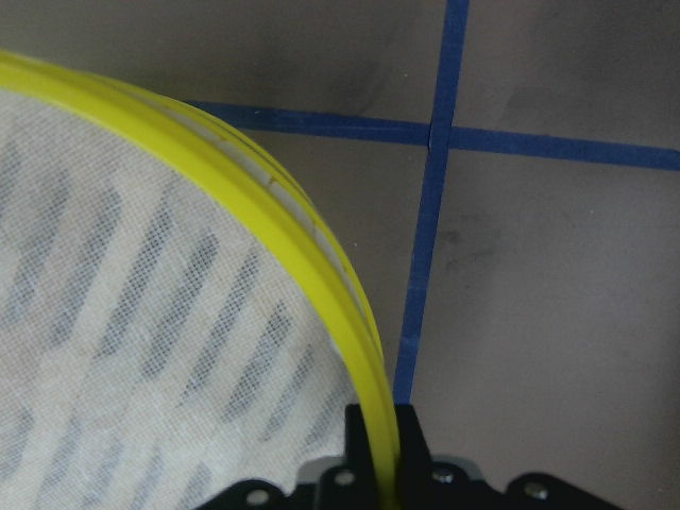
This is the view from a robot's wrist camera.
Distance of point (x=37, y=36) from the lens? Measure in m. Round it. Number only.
0.21
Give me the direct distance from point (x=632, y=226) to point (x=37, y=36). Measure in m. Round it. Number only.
0.29
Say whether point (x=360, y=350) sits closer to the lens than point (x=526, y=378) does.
Yep.
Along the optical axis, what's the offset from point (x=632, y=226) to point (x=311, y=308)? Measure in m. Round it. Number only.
-0.10
